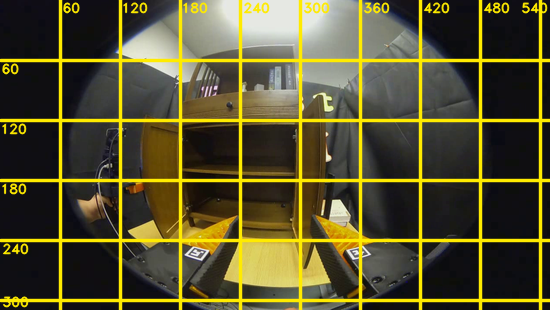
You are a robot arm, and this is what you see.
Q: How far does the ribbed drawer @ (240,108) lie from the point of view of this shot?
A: around 54.5 centimetres
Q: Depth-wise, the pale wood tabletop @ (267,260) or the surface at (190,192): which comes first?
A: the pale wood tabletop @ (267,260)
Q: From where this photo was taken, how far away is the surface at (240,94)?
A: around 54.9 centimetres
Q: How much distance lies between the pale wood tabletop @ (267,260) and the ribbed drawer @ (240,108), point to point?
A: around 71.3 centimetres
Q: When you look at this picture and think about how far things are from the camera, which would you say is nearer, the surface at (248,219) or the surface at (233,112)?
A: the surface at (233,112)
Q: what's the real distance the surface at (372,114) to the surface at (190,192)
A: around 132.1 centimetres
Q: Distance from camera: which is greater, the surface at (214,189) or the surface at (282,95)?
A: the surface at (214,189)
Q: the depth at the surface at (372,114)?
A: around 81.6 centimetres
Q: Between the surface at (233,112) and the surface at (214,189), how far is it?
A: around 66.6 centimetres
